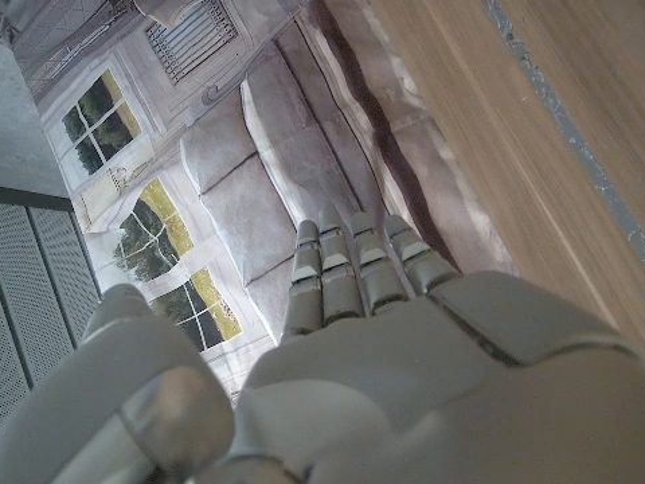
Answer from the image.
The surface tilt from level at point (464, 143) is 0°.
